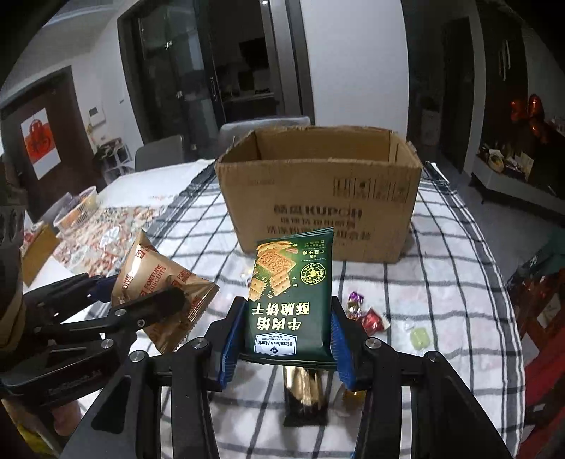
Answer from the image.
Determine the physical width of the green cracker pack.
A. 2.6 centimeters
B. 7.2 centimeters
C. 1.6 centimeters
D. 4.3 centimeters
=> D
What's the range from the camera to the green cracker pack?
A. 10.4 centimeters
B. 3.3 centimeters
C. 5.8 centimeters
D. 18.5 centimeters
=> A
